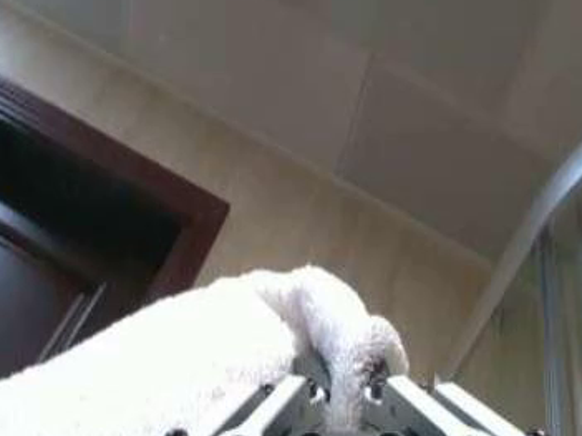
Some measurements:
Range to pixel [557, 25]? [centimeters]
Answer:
101.7cm.
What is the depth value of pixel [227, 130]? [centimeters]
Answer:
137.1cm.
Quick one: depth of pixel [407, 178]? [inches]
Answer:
50.4in.
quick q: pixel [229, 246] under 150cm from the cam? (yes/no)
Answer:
Yes.
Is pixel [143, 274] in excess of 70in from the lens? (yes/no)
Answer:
No.
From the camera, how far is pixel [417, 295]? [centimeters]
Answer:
123.0cm.
